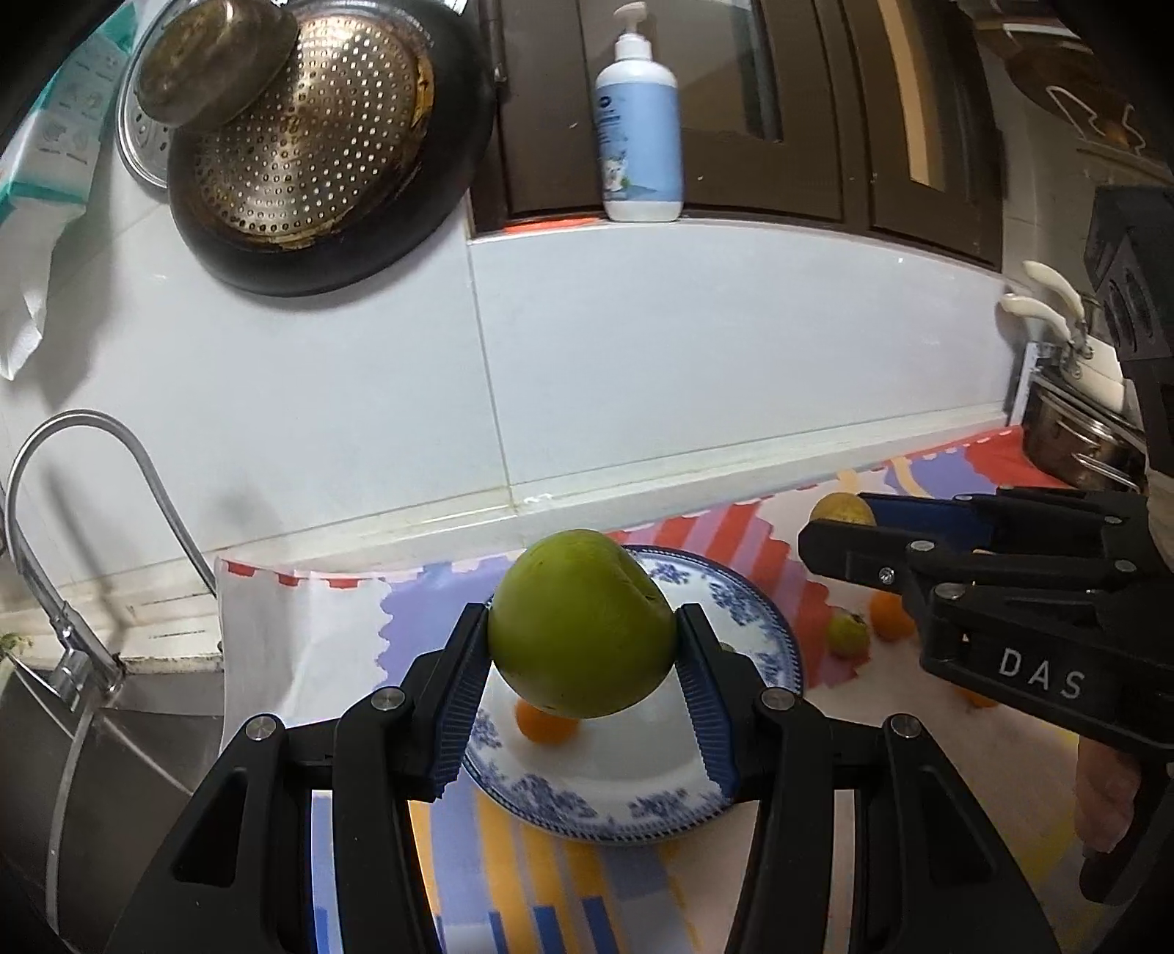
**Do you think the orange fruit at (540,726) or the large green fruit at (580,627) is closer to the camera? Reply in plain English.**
For the orange fruit at (540,726) versus the large green fruit at (580,627), closer to the camera is the large green fruit.

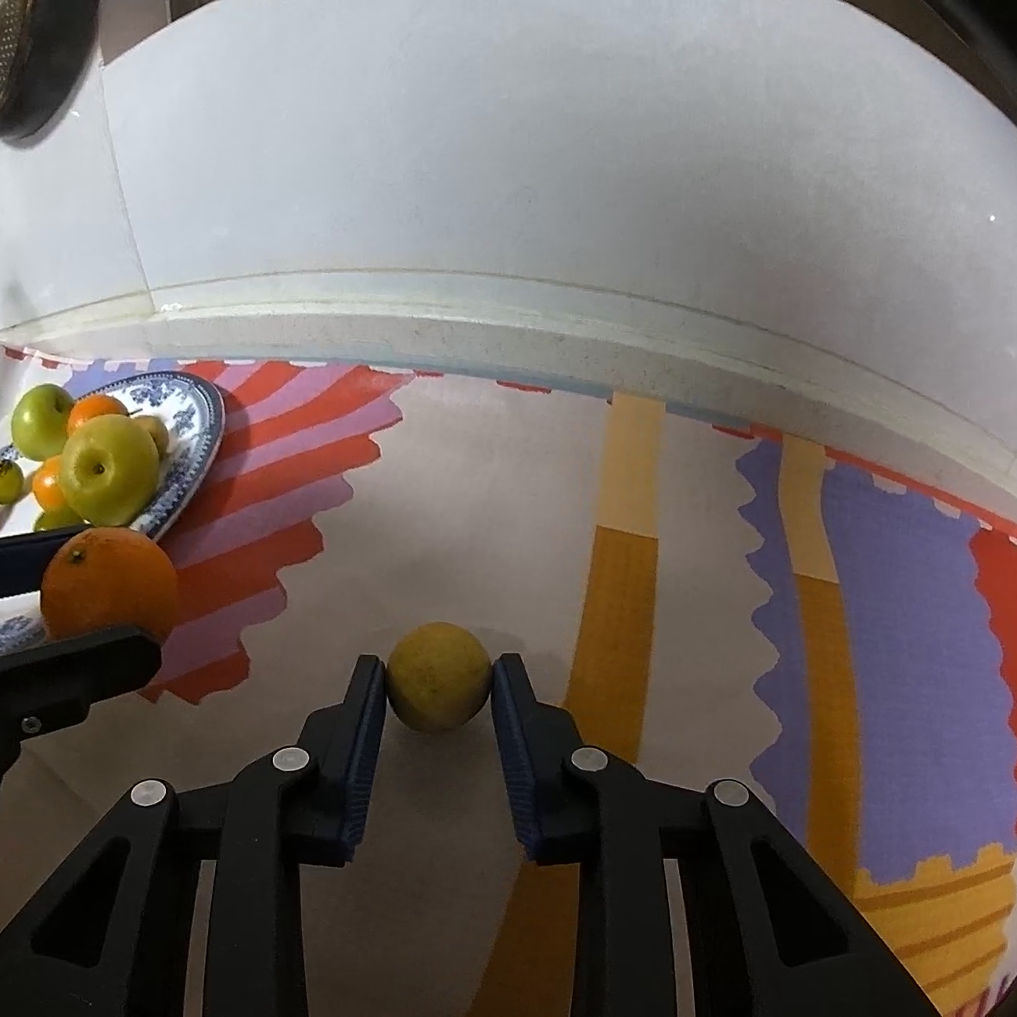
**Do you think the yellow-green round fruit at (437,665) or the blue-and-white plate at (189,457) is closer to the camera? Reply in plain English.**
For the yellow-green round fruit at (437,665) versus the blue-and-white plate at (189,457), closer to the camera is the yellow-green round fruit.

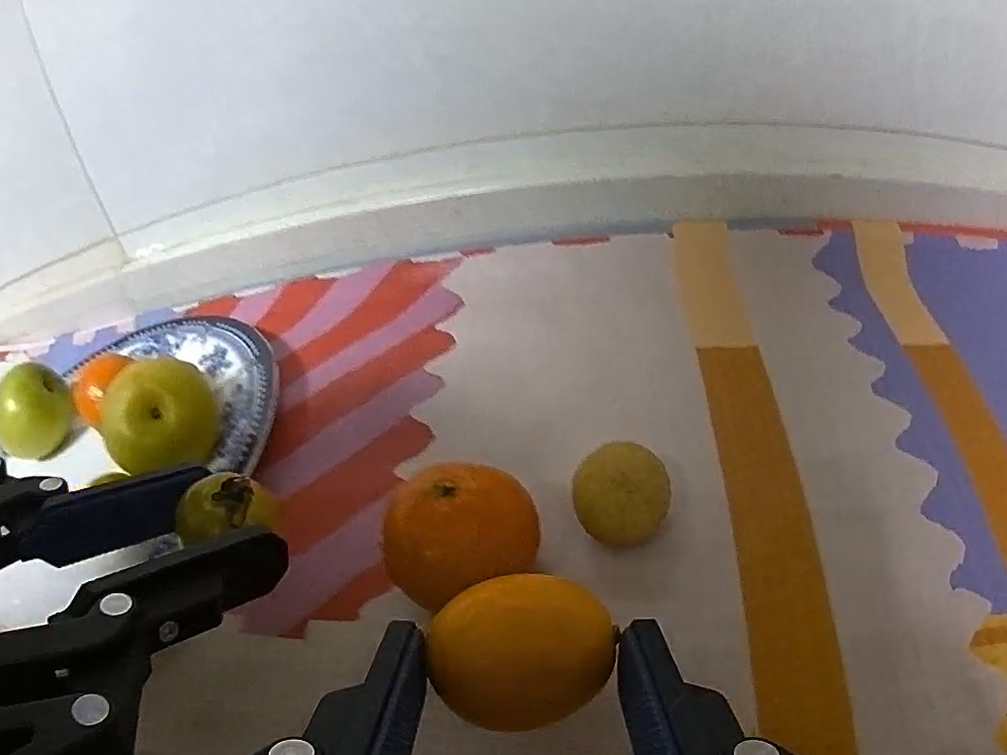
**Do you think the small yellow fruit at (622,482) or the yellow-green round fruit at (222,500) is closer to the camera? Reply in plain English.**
For the small yellow fruit at (622,482) versus the yellow-green round fruit at (222,500), closer to the camera is the yellow-green round fruit.

